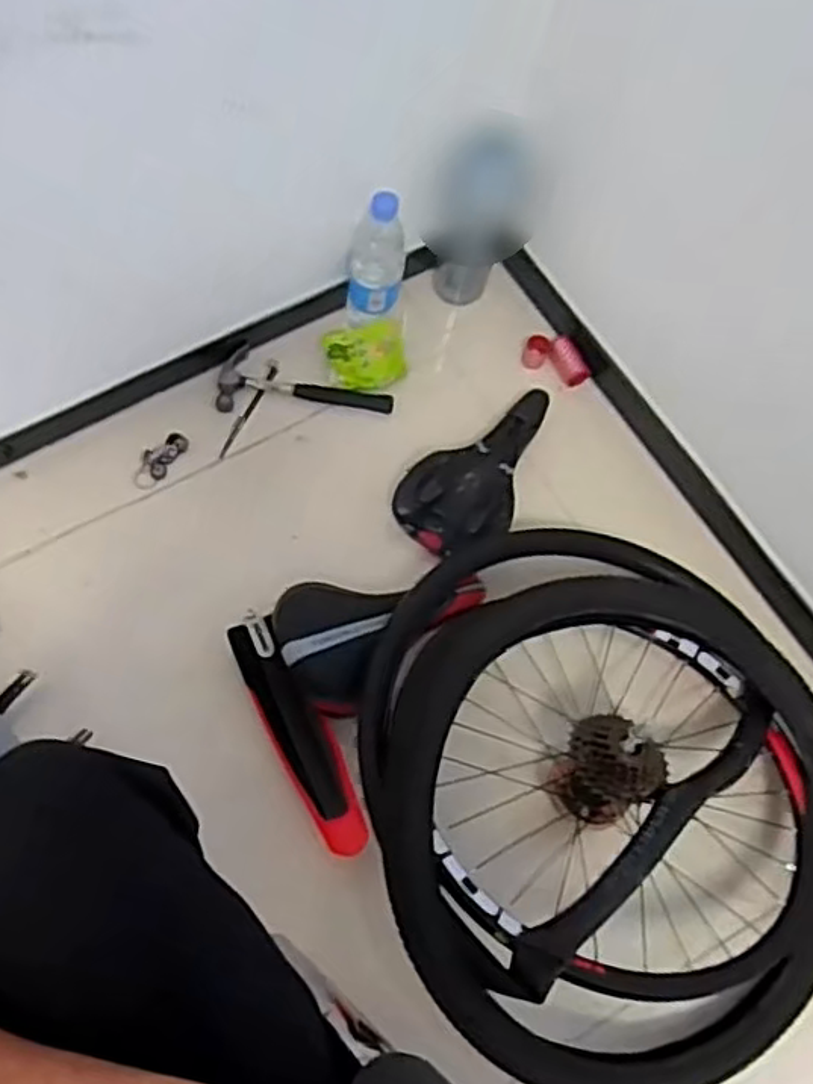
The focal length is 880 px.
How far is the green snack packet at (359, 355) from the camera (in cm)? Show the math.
Opposite edges: (323, 355), (406, 355)
True span ≈ 11.0 cm
Apparent span = 406 - 323 = 83 px
Depth = focal length · true span / apparent span = 880 · 11.0 / 83 = 116.6 cm
